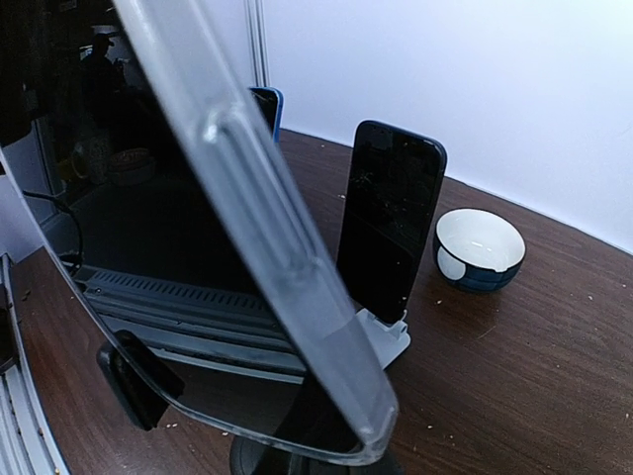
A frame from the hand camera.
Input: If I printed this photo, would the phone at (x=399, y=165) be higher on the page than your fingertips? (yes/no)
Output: yes
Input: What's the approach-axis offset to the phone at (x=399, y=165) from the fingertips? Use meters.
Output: 0.147 m
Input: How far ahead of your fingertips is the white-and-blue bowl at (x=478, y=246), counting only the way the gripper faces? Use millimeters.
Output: 301 mm
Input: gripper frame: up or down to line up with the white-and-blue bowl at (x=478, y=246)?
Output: down
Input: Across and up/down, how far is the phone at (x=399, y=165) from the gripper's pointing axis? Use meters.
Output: 0.048 m to the right, 0.044 m up
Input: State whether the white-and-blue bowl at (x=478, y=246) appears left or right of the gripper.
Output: right
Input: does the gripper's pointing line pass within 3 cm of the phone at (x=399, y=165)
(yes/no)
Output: no
